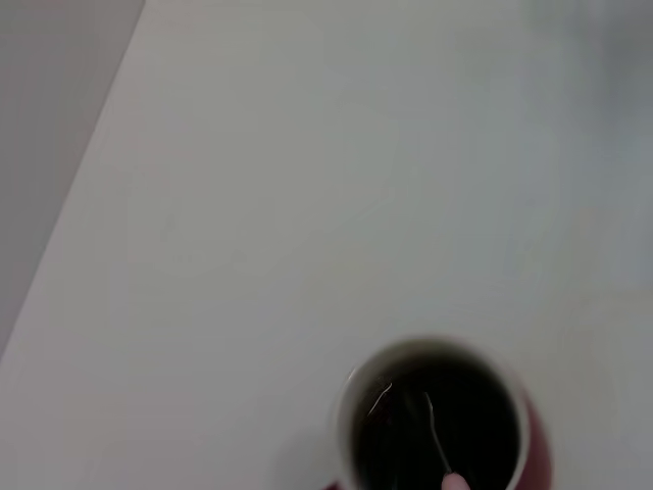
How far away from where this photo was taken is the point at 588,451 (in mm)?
319

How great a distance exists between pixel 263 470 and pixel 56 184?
1.012ft

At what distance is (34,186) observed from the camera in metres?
0.505

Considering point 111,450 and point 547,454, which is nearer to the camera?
point 547,454

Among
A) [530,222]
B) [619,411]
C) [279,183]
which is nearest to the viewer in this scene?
[619,411]

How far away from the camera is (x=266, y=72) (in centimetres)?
52.5

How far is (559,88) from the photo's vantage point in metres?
0.419

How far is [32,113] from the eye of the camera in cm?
50.0

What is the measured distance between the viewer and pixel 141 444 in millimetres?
411

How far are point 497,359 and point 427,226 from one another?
99 mm

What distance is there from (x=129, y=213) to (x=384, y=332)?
9.60 inches

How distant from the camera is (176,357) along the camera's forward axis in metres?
0.430

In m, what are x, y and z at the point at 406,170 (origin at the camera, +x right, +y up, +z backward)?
(0.060, 0.053, -0.433)

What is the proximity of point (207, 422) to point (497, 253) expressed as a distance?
0.211 meters

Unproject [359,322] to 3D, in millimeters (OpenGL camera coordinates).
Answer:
(25, -47, -394)

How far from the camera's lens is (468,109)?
43.7 centimetres

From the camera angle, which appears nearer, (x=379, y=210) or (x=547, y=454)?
(x=547, y=454)
